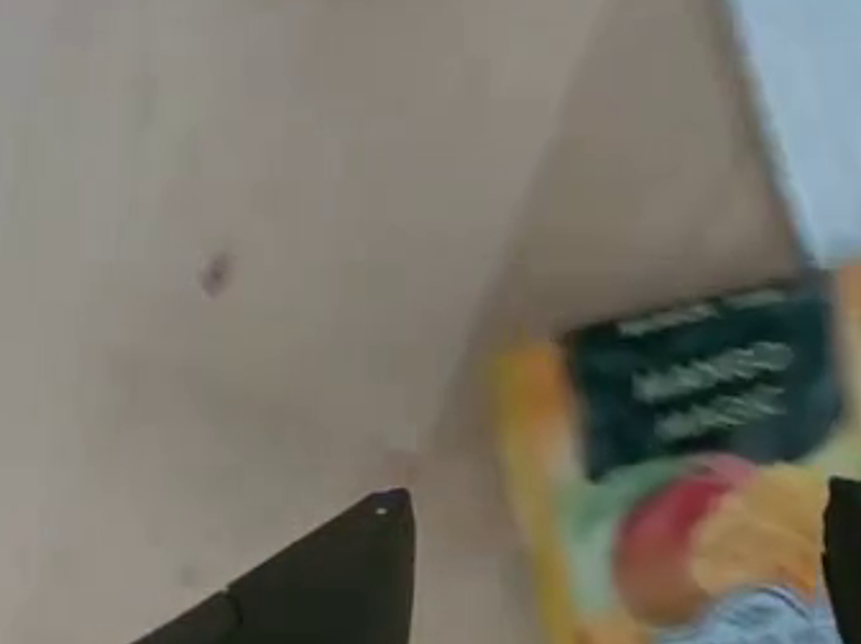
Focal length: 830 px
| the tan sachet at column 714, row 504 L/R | right |
